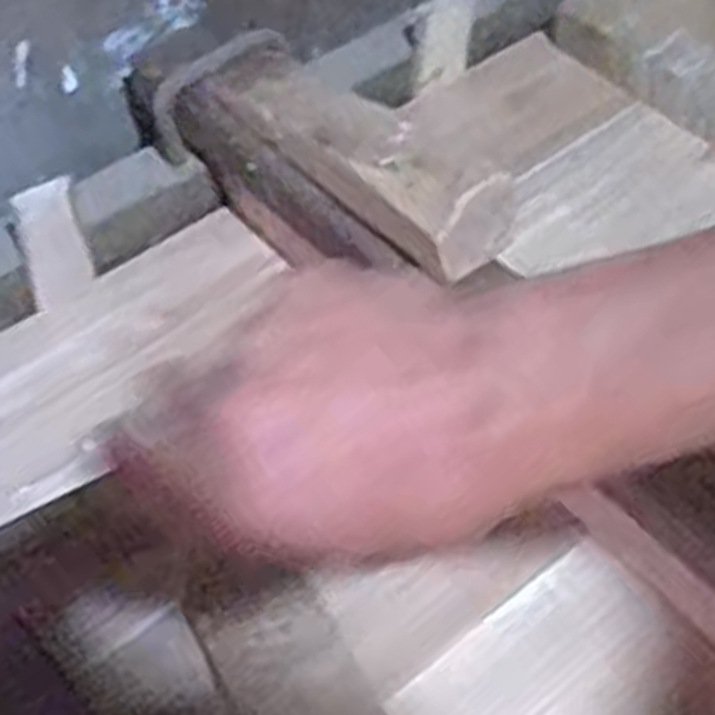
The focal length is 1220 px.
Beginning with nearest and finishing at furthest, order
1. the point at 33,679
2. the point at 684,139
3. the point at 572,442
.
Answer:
the point at 572,442 < the point at 33,679 < the point at 684,139

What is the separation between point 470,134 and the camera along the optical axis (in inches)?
39.55

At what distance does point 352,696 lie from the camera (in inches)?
24.50

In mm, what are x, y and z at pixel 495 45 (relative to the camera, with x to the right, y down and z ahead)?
(116, -260, 1022)

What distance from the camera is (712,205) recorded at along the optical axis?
0.927 metres

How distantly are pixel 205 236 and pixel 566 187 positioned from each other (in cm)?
27.7

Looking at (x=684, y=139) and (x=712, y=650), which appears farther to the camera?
(x=684, y=139)

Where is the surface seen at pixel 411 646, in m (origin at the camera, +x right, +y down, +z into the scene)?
(0.029, 0.153, 0.646)

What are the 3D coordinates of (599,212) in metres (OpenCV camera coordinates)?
(0.181, -0.109, 0.910)

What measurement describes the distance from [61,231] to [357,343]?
0.528 metres

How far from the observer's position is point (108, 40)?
929mm

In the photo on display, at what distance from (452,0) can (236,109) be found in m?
0.258

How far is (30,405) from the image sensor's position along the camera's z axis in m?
0.841

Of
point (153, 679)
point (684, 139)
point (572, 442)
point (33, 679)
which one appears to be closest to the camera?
point (572, 442)

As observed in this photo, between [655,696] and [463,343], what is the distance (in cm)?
37.1

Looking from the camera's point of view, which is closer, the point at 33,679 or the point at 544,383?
the point at 544,383

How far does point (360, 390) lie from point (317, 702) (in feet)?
1.029

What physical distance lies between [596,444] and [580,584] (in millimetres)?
343

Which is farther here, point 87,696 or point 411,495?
point 87,696

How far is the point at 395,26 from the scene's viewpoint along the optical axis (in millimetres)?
991

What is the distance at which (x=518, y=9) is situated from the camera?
1.028 m

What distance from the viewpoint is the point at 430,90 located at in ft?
3.294

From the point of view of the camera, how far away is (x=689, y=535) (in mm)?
620
